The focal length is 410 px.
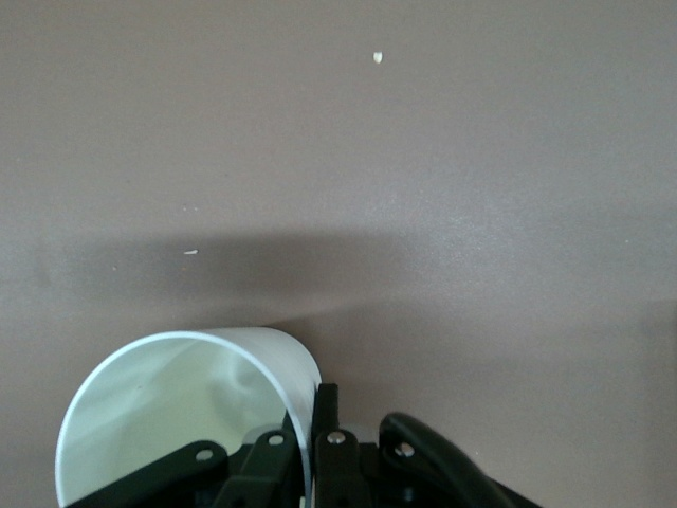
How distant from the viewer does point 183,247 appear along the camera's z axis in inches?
7.64

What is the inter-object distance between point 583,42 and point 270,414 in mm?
226

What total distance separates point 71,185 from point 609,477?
287 mm

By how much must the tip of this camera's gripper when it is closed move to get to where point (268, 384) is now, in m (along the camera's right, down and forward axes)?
(-0.024, 0.002, 0.033)

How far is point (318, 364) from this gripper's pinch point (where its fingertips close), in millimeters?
29

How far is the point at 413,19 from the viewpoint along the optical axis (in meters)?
0.188

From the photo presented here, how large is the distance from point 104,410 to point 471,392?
0.150 meters

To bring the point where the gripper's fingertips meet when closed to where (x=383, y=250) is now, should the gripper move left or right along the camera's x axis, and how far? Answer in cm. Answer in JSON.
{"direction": "right", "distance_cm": 3.0}

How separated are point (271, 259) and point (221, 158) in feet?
0.176

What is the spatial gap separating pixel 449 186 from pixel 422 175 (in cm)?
1.3

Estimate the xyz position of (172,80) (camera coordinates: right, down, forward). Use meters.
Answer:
(-0.080, -0.083, 0.194)

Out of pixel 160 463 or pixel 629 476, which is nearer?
pixel 160 463

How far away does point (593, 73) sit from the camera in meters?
0.185

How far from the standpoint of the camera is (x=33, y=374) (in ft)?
0.648

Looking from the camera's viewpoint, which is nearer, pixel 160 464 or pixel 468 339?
pixel 160 464

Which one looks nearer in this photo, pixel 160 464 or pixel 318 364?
pixel 160 464

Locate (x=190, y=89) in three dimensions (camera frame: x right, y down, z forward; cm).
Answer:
(-7.1, -7.9, 19.4)

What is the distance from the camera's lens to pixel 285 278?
19.2cm

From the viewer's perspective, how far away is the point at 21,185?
19.8 centimetres

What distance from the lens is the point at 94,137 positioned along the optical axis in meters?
0.196

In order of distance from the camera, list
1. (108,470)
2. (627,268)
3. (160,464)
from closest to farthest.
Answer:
(160,464) → (108,470) → (627,268)

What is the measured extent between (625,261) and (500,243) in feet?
0.186

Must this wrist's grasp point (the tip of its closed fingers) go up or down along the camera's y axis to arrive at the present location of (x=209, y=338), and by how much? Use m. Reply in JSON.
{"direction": "up", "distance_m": 0.033}

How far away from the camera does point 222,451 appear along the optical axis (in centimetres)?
11.2

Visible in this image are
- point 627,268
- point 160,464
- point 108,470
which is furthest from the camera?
point 627,268

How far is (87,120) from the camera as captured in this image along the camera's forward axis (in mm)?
196

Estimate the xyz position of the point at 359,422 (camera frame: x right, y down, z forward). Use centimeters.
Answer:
(0.8, 7.8, 19.0)
